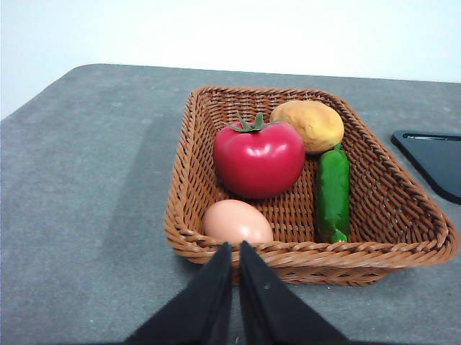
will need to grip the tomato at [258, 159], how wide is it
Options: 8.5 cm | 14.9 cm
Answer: 8.5 cm
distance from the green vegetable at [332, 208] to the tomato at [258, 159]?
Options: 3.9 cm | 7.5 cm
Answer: 7.5 cm
